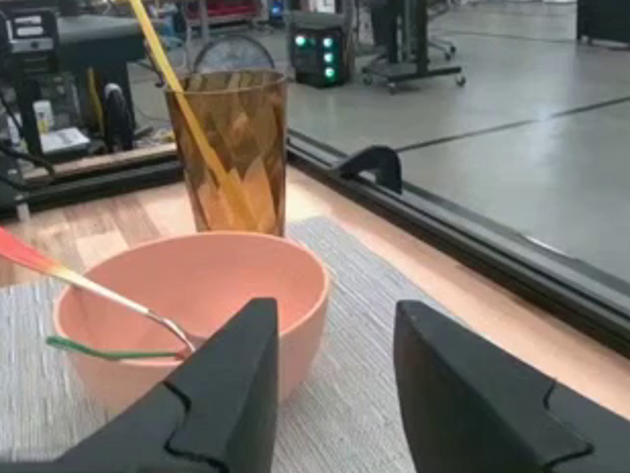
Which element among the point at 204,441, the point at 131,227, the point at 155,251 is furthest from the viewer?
the point at 131,227

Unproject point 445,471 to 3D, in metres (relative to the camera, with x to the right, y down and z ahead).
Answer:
(0.016, 0.030, 0.085)

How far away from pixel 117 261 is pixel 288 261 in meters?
0.103

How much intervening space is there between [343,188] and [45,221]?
30.2 cm

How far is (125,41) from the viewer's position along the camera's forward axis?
0.747 meters

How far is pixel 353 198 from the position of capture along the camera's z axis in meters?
0.660

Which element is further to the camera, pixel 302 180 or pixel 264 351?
pixel 302 180

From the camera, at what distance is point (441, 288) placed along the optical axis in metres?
0.487

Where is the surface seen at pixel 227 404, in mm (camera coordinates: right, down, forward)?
(-9, 18, 70)

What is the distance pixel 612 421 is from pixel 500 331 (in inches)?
14.76

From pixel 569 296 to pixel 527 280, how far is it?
1.37 inches

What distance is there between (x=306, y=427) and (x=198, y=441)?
30.4 cm

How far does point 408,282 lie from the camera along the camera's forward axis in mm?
498

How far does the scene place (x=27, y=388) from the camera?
0.397 m

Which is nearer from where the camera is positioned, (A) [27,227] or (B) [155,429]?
(B) [155,429]

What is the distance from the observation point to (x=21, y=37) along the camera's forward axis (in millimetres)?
533

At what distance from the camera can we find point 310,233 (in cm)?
59.3

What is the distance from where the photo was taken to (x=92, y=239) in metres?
0.598

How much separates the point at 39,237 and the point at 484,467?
1.979 ft

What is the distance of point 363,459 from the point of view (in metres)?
0.331

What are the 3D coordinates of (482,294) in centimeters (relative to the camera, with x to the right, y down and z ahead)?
(11.7, 4.1, 47.7)

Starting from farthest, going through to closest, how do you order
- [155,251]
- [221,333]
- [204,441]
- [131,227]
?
[131,227] → [155,251] → [221,333] → [204,441]

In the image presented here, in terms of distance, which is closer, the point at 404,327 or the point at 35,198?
the point at 404,327
